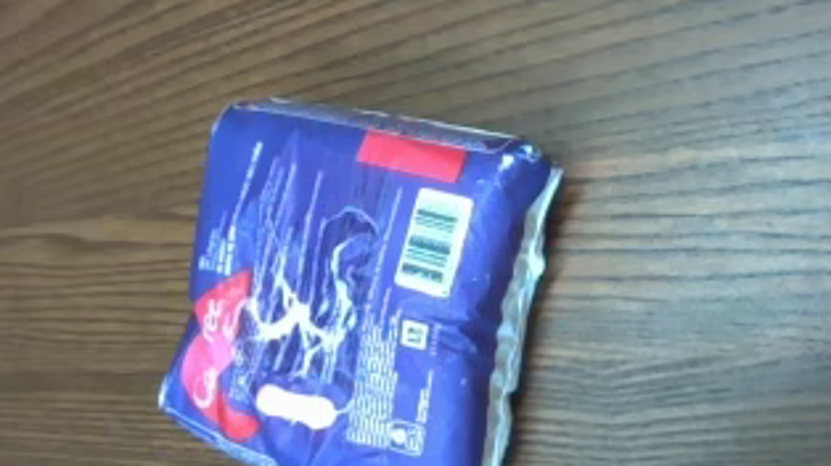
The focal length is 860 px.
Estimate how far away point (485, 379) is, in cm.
28.4
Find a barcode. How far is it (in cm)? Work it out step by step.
Position in the image: (427, 266)
Edges: (420, 289), (447, 195)
Size in pixels = √((447 − 420)² + (289 − 195)²) = 98 px
Actual size ≈ 3.2 cm
Distance from the camera = focal length × actual size ÷ size in pixels = 860 × 3.2 ÷ 98 = 28.1 cm
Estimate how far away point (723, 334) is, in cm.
29.5
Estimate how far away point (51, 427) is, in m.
0.418
